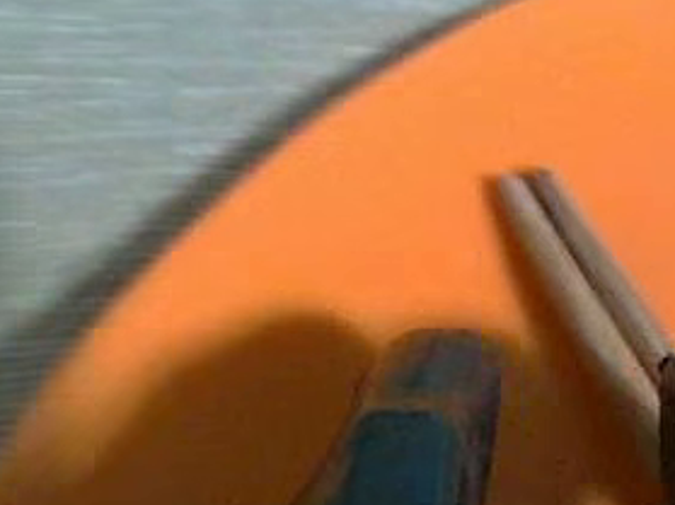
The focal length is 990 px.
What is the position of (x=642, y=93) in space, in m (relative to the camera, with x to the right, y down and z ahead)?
(0.045, -0.024, 0.142)

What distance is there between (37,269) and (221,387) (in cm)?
3.5

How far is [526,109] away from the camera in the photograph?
0.139m

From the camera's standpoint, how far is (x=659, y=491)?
110 mm

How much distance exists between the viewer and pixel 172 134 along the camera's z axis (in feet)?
0.481

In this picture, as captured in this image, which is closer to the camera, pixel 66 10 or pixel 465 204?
pixel 465 204

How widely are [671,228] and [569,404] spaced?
0.101 feet

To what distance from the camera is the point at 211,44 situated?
158 millimetres

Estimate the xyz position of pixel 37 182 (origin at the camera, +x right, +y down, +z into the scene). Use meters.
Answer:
(-0.040, -0.009, 0.142)

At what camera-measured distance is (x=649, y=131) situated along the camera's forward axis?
0.451 ft

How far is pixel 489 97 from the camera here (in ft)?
0.461

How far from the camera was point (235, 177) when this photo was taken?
0.472 ft

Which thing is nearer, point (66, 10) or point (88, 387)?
point (88, 387)

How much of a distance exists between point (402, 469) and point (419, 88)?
0.080 m

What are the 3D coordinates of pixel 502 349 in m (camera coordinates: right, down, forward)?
(0.020, 0.012, 0.118)

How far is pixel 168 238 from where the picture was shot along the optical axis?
13.7 centimetres

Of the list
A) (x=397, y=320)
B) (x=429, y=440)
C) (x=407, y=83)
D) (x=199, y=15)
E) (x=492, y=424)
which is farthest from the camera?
(x=199, y=15)

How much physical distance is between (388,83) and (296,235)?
3.0cm

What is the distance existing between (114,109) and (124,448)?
59mm

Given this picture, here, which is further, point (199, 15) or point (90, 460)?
point (199, 15)

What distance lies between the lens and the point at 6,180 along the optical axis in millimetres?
143

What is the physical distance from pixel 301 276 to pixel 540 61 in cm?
5.2

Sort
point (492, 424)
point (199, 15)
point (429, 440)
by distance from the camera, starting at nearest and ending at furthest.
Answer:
point (429, 440), point (492, 424), point (199, 15)
